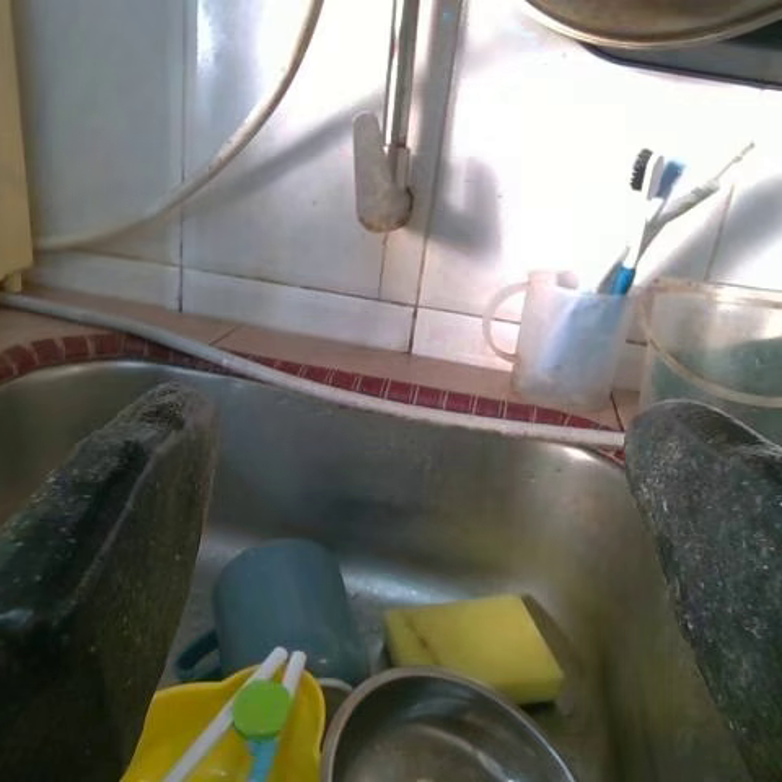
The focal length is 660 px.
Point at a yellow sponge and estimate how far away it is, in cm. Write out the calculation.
Position in the image: (471, 645)
Edges: (397, 664), (546, 645)
Size in pixels = sqrt((546 - 397)^2 + (664 - 645)^2) = 150 px
Physical size ≈ 9.2 cm
Distance from the camera = focal length * physical size / size in pixels = 660 * 9.2 / 150 = 40.5 cm
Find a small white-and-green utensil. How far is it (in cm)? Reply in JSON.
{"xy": [261, 704], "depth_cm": 27.9}
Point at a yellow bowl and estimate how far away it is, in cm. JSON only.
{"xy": [222, 745], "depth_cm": 26.5}
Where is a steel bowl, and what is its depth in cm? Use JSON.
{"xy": [437, 742], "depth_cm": 33.1}
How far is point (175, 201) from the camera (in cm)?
47.5
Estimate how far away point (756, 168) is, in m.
0.410
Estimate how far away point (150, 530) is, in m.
0.071
